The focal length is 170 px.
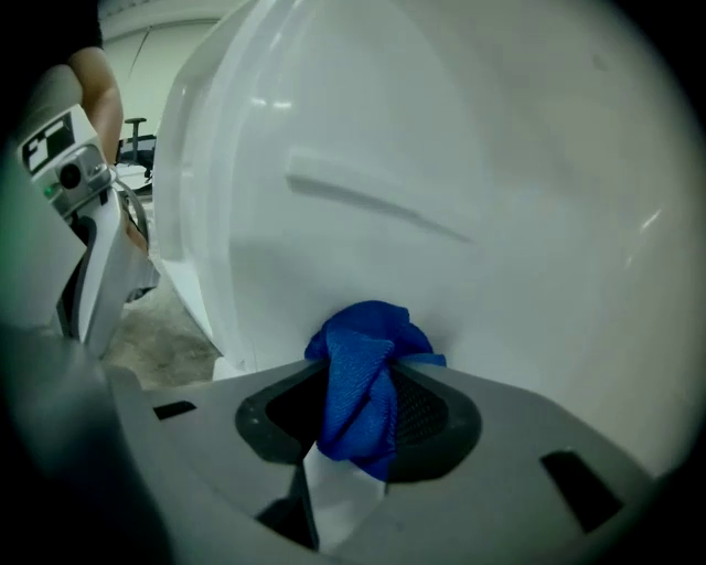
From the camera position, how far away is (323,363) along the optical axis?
0.289 ft

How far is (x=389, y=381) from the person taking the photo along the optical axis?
84 mm

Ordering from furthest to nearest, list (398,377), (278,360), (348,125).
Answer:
(278,360) > (398,377) > (348,125)

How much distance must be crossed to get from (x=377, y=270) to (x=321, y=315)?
4.3 centimetres

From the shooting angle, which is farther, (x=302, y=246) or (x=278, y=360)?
(x=278, y=360)

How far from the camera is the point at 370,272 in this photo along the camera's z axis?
0.09 metres

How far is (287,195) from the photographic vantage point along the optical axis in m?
0.06

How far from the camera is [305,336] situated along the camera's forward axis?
10.2 centimetres

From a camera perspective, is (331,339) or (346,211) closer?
(346,211)

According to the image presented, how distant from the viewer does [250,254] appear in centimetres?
7.2

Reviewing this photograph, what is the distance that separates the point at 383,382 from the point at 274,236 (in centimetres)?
9.4

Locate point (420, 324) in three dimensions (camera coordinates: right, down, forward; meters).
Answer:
(0.052, 0.036, 0.124)

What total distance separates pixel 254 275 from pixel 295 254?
0.02m

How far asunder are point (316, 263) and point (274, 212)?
31mm

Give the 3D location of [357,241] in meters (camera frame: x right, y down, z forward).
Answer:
(0.001, -0.020, 0.082)

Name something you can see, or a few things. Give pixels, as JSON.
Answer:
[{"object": "water dispenser cabinet", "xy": [474, 164]}, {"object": "bunched blue cloth", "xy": [367, 370]}]

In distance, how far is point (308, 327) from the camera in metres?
0.10

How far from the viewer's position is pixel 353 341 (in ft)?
0.31
